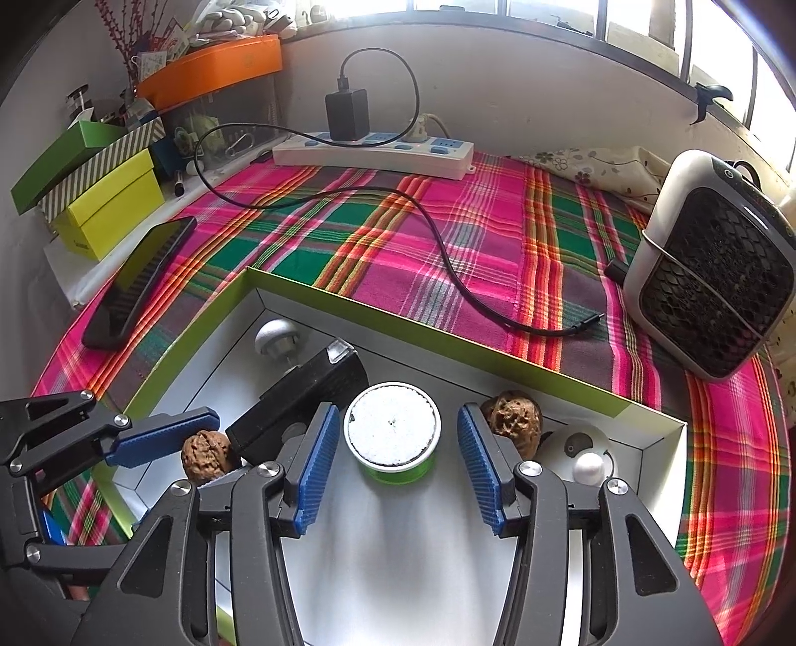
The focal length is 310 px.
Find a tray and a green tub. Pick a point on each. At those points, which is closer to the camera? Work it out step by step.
Tray: pixel (438, 343), depth ≈ 12.7 cm
Green tub: pixel (393, 433), depth ≈ 10.1 cm
Depths: 10.1 < 12.7
Closer: green tub
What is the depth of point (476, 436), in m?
0.09
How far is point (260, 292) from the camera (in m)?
0.17
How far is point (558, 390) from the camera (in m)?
0.11
